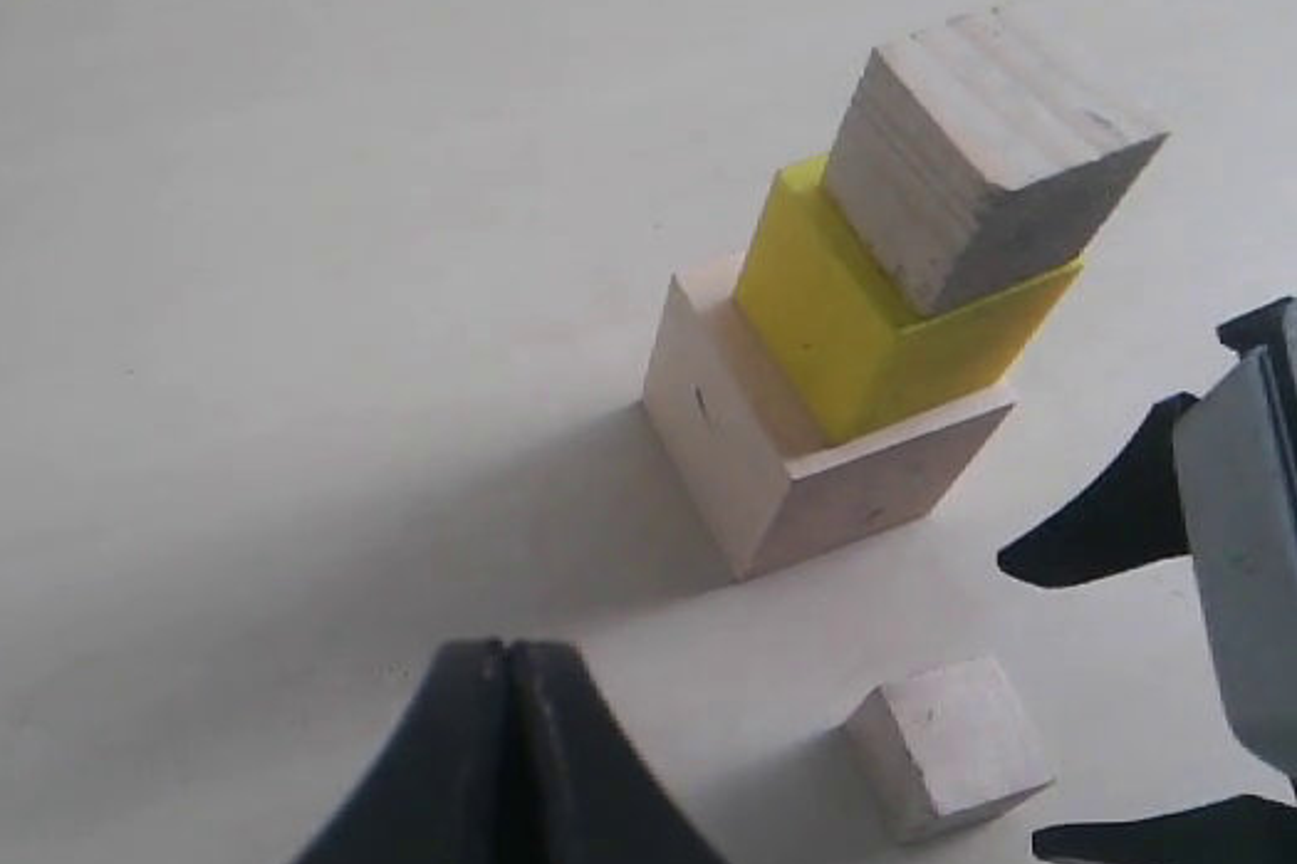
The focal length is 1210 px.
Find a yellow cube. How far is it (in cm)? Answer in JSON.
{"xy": [865, 357], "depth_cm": 32.6}
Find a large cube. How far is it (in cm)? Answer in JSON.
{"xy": [783, 498], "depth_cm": 36.5}
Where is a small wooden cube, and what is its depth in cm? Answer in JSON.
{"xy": [946, 741], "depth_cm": 35.8}
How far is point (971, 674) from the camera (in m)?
0.369
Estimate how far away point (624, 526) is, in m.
0.431
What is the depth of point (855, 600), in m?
0.420
